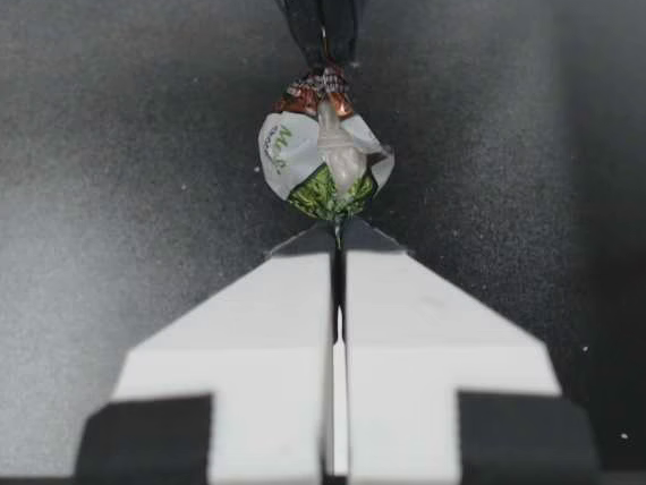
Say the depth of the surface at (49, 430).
Roughly 33.8 centimeters from the viewpoint.

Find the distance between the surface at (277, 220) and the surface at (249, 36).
It's about 11.2 centimeters.

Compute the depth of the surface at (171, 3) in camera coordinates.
Estimated at 41.4 centimeters.

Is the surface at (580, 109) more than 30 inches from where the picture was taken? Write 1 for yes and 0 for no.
0

